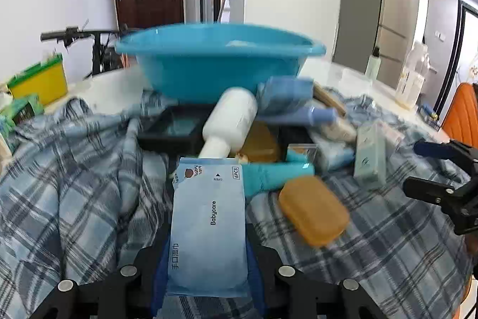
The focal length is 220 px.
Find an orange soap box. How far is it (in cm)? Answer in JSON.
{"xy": [314, 210], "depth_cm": 15.0}
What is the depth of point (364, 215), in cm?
16.5
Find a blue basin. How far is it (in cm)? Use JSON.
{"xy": [218, 68], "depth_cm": 22.8}
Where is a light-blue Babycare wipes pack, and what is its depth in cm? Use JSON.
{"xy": [208, 217], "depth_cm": 11.2}
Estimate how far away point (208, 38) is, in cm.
43.5
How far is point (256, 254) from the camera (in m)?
0.088
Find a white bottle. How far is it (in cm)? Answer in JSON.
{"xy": [232, 118], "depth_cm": 18.7}
